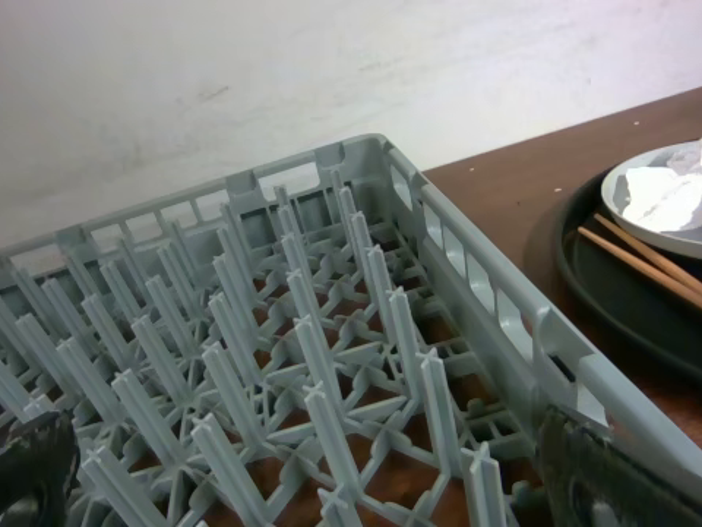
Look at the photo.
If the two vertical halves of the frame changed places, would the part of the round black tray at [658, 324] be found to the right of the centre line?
no
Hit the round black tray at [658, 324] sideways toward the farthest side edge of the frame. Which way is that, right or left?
left
